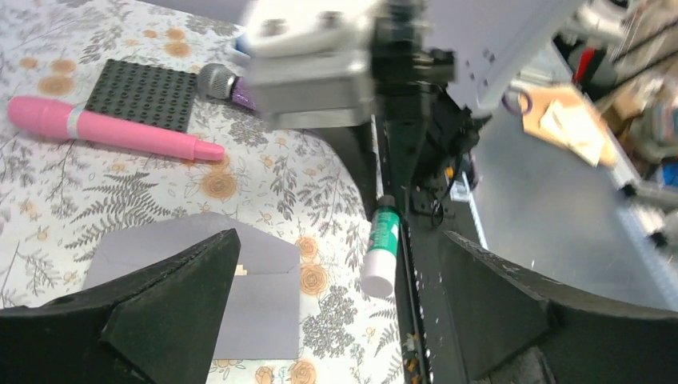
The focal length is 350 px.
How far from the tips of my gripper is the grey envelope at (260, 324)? Around 263 mm
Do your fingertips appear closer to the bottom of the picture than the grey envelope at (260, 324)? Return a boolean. False
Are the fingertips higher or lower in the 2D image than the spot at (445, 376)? Higher
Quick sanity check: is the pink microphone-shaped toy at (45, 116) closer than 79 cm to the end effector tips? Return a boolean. True
